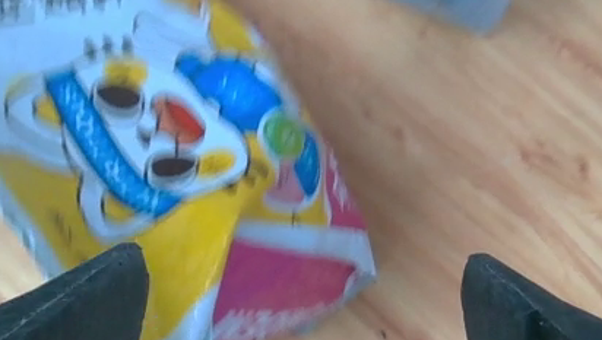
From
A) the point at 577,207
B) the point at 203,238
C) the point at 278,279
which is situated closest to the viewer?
the point at 203,238

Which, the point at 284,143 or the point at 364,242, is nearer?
the point at 284,143

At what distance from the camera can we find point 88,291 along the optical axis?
11.9 cm

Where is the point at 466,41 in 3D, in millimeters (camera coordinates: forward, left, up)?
(490, -131, 101)

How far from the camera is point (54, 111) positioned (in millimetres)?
297

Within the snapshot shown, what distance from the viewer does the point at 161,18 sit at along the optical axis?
0.371 metres

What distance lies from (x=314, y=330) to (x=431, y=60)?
228mm

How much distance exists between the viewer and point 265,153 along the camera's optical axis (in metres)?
0.314

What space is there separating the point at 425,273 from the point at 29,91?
30.2 centimetres

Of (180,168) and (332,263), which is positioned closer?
(180,168)

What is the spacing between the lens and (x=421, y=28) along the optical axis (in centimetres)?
49.5

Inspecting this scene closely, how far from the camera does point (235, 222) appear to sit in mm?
276

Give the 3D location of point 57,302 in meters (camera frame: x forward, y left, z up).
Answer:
(0.112, 0.043, -0.024)

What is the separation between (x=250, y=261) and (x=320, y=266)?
77mm

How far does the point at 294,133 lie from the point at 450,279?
0.648ft

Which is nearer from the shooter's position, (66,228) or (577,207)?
(66,228)

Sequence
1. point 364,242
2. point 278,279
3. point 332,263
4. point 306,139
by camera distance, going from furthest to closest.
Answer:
point 364,242, point 332,263, point 306,139, point 278,279

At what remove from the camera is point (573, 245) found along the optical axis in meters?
0.460

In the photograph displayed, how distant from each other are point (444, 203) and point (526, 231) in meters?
0.065

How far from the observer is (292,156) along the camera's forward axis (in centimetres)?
33.3

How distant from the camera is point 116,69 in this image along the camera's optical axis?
328 mm

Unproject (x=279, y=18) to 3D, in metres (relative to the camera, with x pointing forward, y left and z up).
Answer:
(0.507, 0.016, 0.121)
